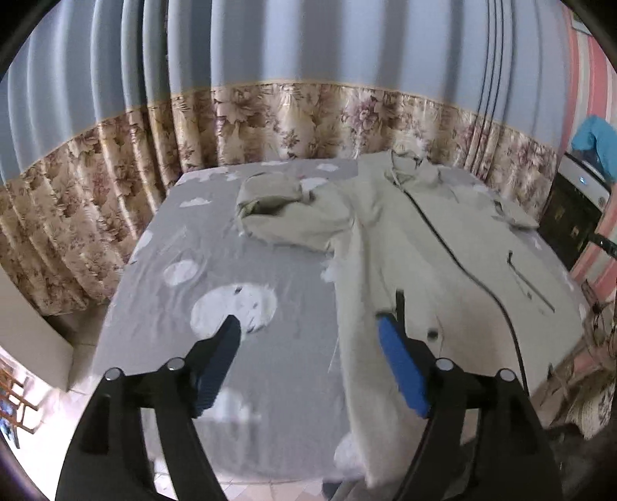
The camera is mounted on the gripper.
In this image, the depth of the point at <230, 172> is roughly 62 cm.
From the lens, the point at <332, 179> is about 58 cm away.
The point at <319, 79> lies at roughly 58 cm from the camera.
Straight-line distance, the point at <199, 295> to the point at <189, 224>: 20 cm.
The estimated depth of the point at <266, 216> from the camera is 37 cm.
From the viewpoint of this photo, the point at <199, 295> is 31 cm away.
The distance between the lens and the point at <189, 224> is 44 cm.
